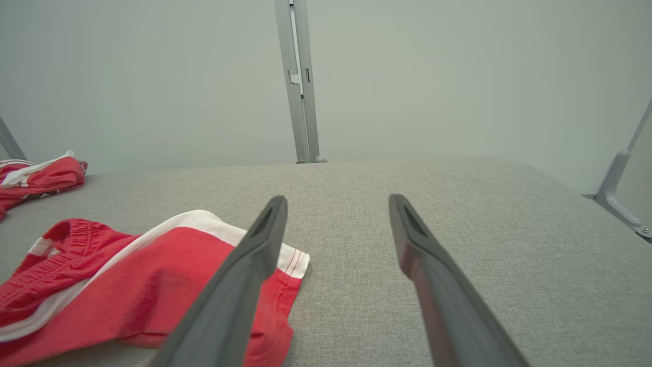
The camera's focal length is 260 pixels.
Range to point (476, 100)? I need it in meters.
0.601

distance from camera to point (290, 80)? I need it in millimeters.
596

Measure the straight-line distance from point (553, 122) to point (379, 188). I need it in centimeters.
58.0

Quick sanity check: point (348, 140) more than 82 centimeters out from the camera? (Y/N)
N

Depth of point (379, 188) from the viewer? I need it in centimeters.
36.8

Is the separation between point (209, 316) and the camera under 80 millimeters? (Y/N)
Y

